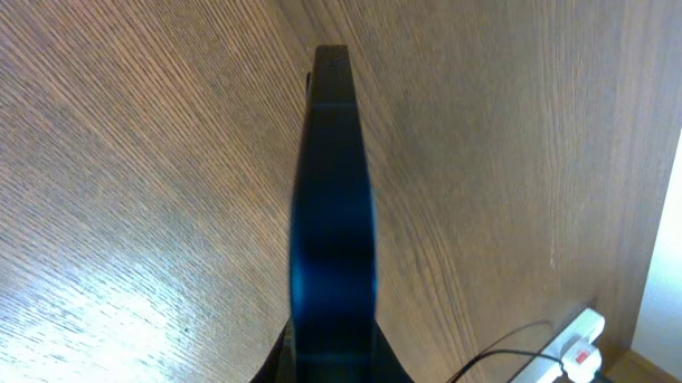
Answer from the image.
The depth of the surface at (661, 22) is 35.0 cm.
Along the camera's viewing axis, the surface at (509, 176) is 33.0 cm out.
From the lens, the surface at (20, 328) is about 17.6 cm away.
